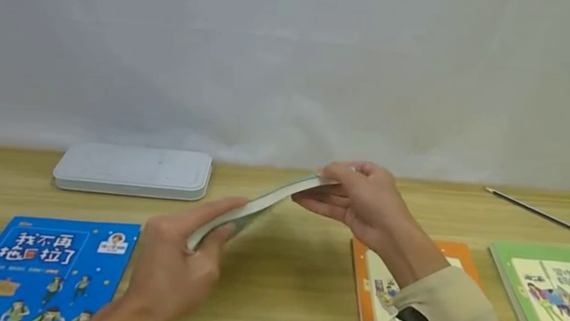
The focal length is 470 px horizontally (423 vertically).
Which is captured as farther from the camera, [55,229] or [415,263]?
[55,229]

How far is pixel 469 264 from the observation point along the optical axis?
610mm

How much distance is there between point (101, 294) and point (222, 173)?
0.848 feet

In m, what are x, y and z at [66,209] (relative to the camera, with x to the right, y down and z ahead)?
(-0.276, 0.068, 0.615)

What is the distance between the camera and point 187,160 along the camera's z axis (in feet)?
2.252

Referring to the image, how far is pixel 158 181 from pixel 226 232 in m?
0.267

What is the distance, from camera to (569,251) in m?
0.644

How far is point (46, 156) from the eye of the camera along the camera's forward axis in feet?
2.280

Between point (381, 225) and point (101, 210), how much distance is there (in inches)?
14.54

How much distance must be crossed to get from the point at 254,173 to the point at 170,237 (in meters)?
0.365

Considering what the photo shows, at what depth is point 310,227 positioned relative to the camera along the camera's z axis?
2.131 feet

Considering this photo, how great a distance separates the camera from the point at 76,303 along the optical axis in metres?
0.512

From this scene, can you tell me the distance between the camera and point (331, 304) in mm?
554

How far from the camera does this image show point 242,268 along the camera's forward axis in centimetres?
58.3

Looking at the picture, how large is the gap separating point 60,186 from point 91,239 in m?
0.126

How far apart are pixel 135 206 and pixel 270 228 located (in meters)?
0.179

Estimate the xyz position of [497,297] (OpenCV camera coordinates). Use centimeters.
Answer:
(25.7, 18.2, 57.8)

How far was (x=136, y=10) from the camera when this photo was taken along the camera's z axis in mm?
612

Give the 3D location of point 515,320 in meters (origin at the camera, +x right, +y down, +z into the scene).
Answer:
(0.266, 0.204, 0.555)

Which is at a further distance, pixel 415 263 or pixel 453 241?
pixel 453 241
